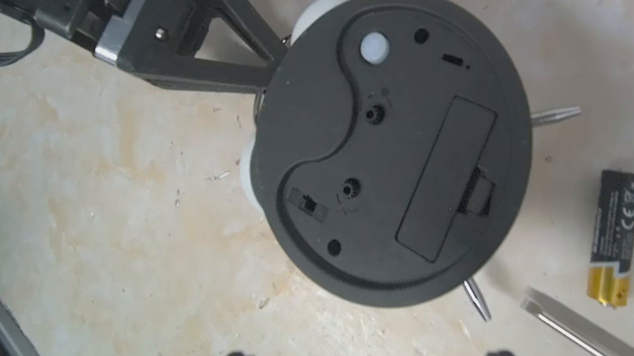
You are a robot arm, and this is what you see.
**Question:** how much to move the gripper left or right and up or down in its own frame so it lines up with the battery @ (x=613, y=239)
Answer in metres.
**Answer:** right 0.093m, then down 0.023m

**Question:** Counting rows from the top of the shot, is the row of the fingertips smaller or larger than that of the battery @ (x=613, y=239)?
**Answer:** larger

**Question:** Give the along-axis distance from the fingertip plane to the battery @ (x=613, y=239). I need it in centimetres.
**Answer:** 6.2cm

